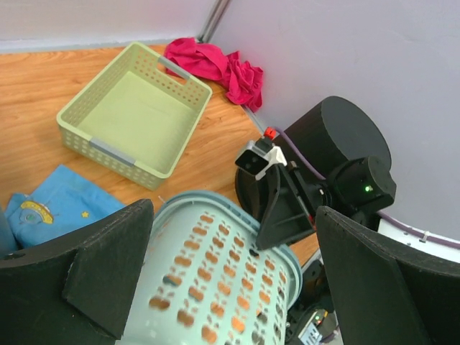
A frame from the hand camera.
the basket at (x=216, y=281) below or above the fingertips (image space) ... below
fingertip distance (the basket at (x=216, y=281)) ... 16 cm
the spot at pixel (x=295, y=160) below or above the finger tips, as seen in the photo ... above
